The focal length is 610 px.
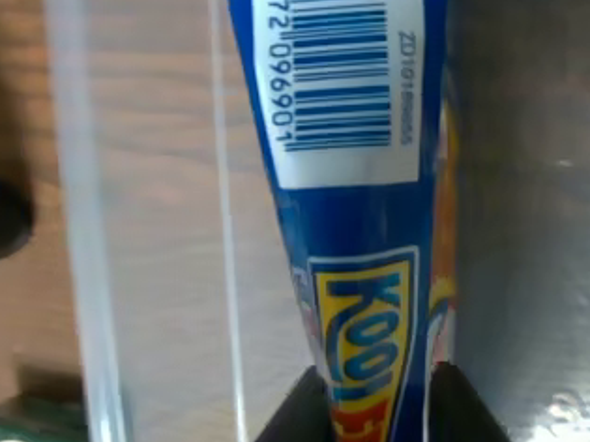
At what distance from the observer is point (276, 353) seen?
21.2 cm

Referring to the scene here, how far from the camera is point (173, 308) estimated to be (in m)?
0.23

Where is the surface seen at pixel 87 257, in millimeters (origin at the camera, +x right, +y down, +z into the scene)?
(-79, 14, 249)

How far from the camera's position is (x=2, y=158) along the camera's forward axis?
10.31 inches

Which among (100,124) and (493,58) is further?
(100,124)

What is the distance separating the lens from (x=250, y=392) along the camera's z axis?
221mm

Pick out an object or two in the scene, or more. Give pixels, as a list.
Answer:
- barcode [343, 29]

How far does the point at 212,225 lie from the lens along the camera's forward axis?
0.708 feet

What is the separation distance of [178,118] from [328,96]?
157 mm

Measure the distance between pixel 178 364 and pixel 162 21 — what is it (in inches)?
4.84

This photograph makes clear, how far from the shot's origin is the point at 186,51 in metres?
0.21

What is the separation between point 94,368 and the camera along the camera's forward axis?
0.847 feet

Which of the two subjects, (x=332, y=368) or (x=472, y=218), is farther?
(x=472, y=218)

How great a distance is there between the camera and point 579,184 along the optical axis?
0.15m

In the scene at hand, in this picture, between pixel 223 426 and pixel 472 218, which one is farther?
pixel 223 426

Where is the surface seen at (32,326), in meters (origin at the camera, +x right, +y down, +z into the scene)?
(-0.107, 0.043, 0.272)

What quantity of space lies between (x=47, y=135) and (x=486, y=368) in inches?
7.21

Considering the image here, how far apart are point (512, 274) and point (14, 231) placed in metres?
0.19
